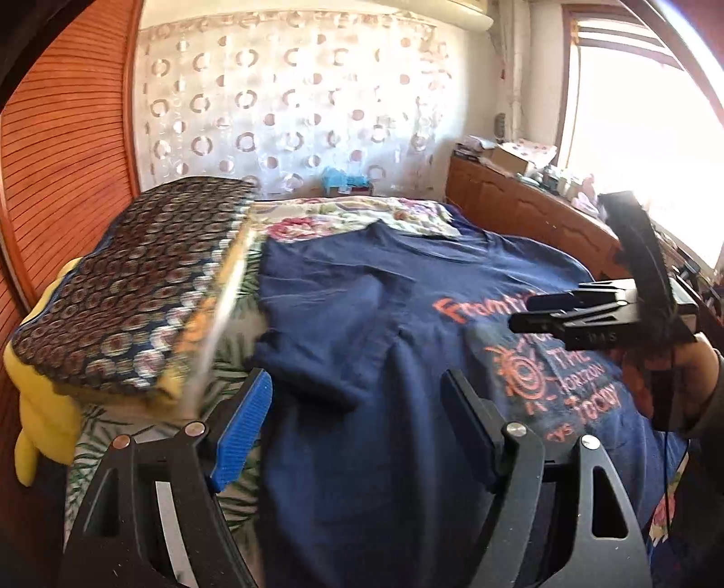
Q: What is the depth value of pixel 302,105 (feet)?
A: Around 4.9 feet.
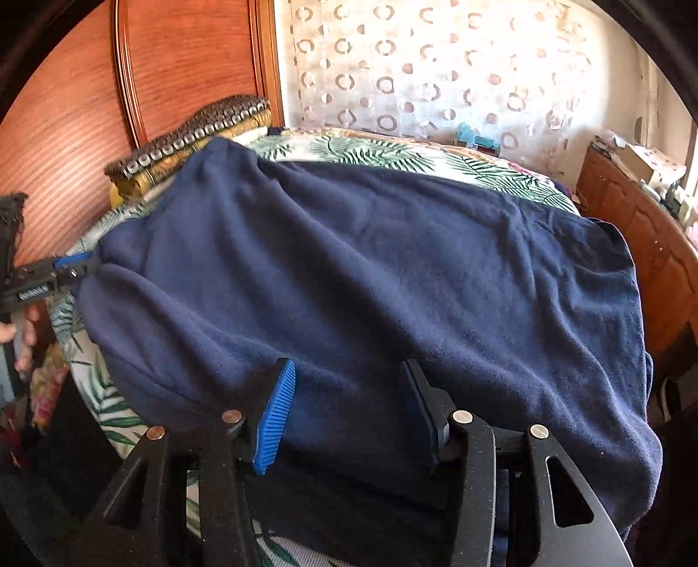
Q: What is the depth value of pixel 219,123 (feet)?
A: Around 1.1 feet.
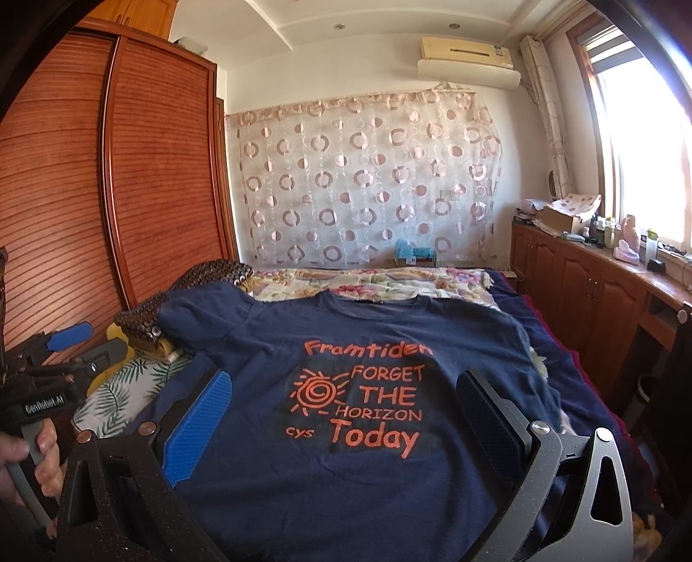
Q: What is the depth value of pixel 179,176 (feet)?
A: Around 3.0 feet.
